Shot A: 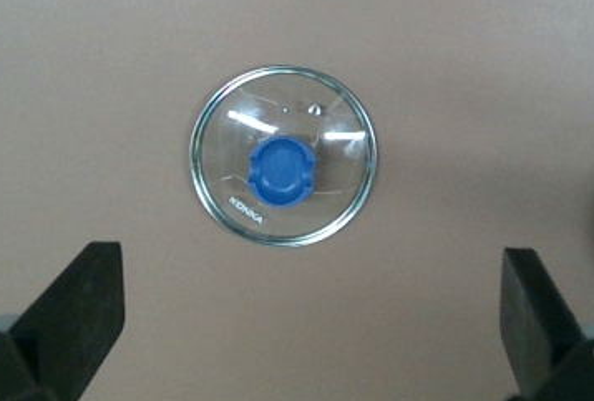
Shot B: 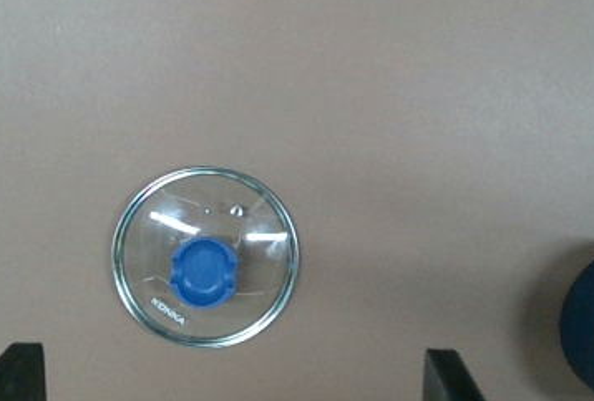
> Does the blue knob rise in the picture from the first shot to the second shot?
No.
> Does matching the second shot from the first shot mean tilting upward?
Yes.
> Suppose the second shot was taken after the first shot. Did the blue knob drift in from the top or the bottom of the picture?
The top.
